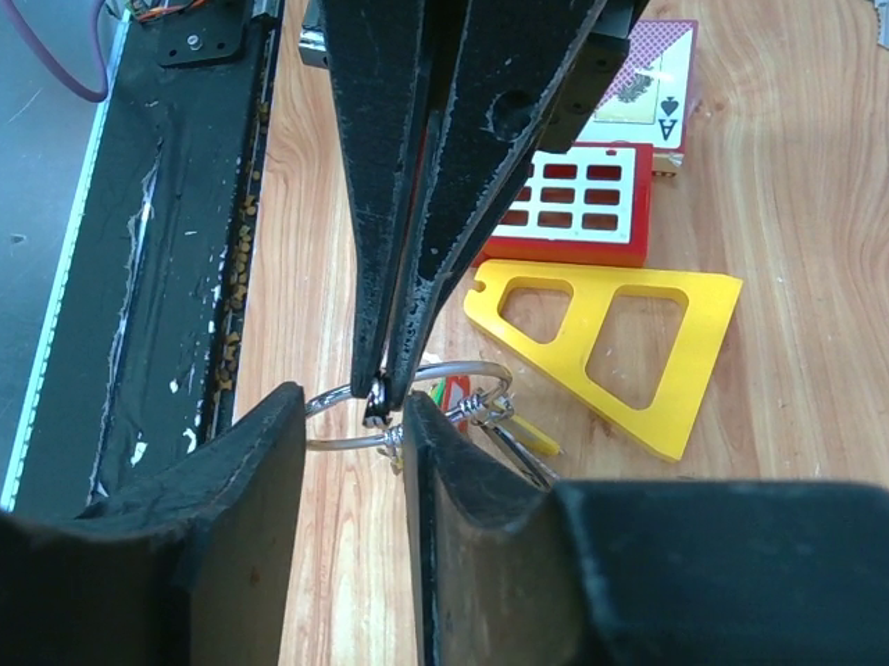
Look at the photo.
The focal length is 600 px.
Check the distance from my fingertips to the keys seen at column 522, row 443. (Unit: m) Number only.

0.179

